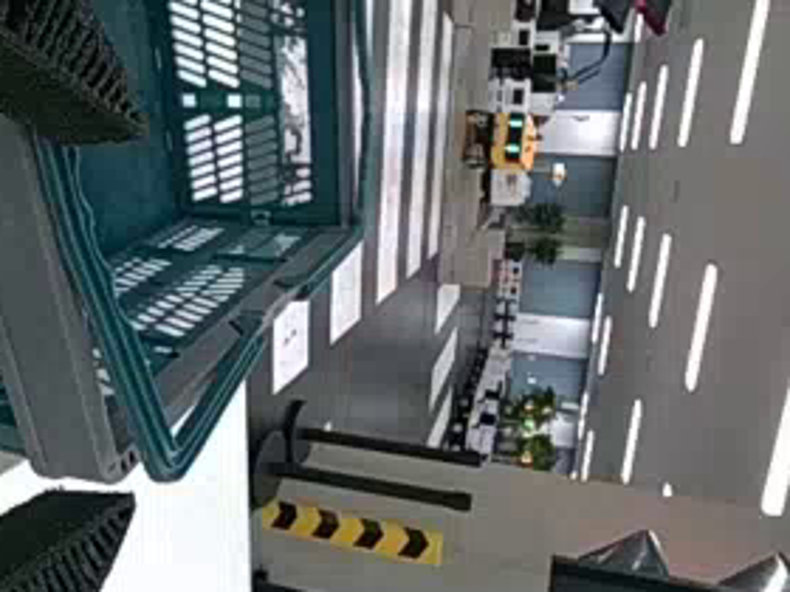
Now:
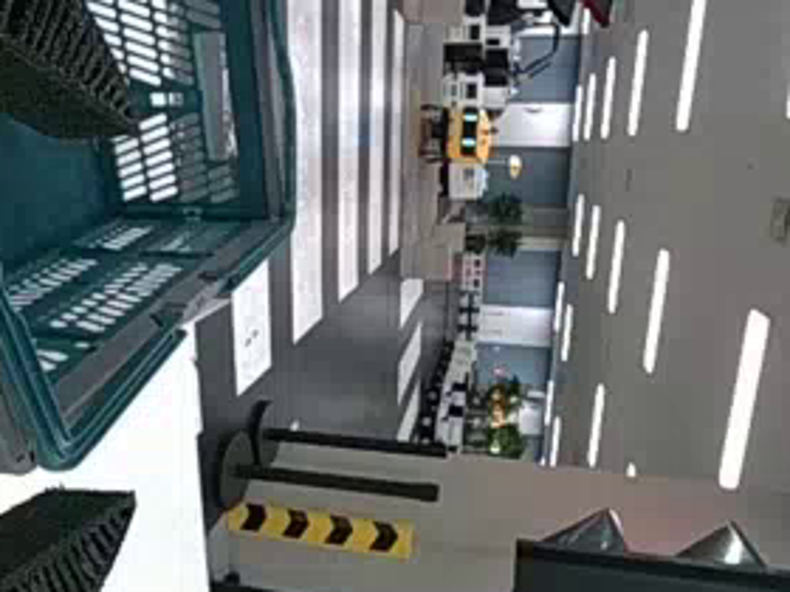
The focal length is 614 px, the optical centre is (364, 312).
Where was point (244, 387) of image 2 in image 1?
[280, 386]
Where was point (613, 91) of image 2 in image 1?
[664, 101]
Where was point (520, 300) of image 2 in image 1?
[557, 310]
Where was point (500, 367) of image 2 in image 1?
[534, 377]
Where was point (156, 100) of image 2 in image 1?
[232, 102]
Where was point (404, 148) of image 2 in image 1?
[448, 152]
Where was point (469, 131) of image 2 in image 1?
[514, 137]
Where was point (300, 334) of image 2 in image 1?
[337, 334]
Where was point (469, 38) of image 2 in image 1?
[518, 43]
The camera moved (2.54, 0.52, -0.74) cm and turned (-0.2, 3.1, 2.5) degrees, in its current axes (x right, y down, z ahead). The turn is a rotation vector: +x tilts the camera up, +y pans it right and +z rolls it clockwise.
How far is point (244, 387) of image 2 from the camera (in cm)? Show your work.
Match in image 1: (280, 386)
Lens distortion: small
Corrected for the turn = (280, 386) rotated by (0.2, -3.1, -2.5) degrees = (249, 389)
Shift in x = 249 - 244 = 5 px, too small to triangulate
Depth ≈ 272.7 cm
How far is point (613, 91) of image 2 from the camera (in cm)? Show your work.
Match in image 1: (664, 101)
Lens distortion: small
Corrected for the turn = (664, 101) rotated by (0.2, -3.1, -2.5) degrees = (615, 92)
Shift in x = 615 - 613 = 2 px, too small to triangulate
Depth ≈ 924.8 cm
